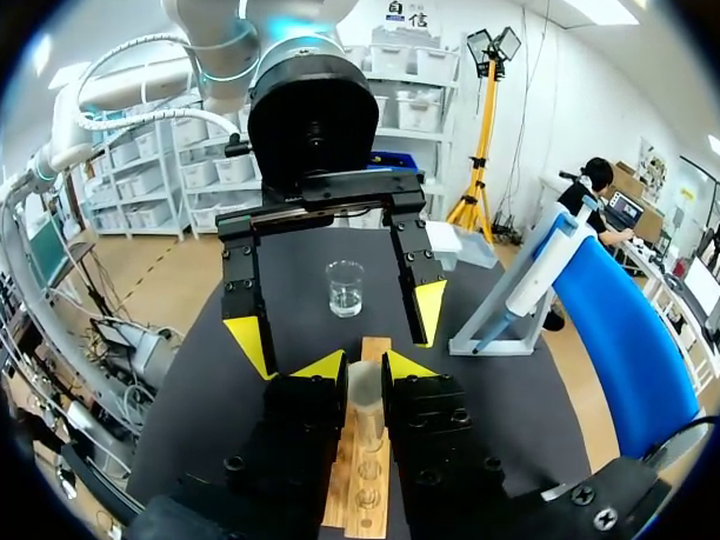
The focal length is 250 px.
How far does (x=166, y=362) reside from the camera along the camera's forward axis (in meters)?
0.838

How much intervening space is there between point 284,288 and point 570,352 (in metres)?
1.745

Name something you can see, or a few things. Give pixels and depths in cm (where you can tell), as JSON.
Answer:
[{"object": "blue pipette", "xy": [532, 285], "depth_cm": 20.4}, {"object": "tube", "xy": [364, 386]}]

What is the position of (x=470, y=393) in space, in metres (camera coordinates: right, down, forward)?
(0.163, 0.187, 0.313)

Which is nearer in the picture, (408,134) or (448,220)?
(408,134)

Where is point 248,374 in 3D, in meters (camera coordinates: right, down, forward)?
(-0.174, 0.164, 0.337)

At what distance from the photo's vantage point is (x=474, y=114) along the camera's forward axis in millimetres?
1755

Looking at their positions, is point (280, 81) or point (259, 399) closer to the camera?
point (280, 81)

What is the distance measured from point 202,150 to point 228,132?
2667 mm

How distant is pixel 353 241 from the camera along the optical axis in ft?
2.155

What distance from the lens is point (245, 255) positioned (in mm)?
134

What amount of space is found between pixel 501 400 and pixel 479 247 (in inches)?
15.86

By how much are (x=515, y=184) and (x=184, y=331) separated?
3.140 m

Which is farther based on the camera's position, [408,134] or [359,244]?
[408,134]

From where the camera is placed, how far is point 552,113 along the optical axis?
1.572 meters

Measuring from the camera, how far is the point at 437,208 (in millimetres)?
2160

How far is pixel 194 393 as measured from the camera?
0.958 ft

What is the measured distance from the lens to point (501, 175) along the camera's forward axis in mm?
2073
